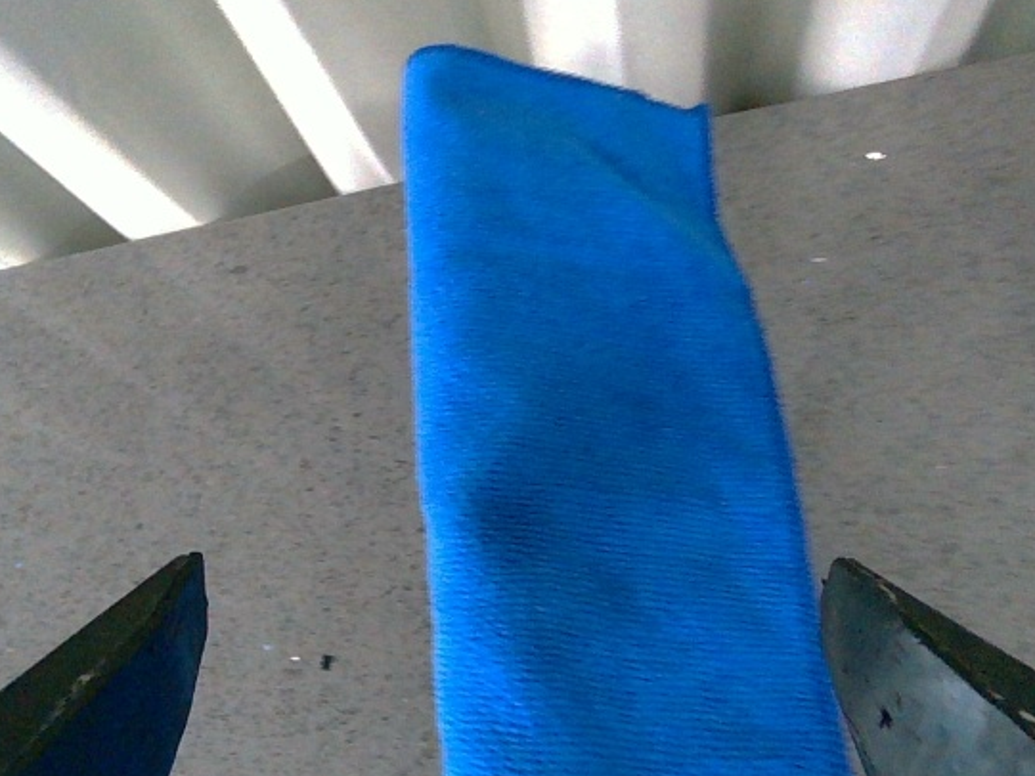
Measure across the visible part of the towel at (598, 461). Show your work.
Actual size ≈ 11.5 cm
Edge pixels: (420, 475), (787, 448)
Apparent size = √((787 − 420)² + (475 − 448)²) = 368 px
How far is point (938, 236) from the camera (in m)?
0.36
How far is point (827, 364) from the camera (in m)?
0.35
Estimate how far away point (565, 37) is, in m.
0.38
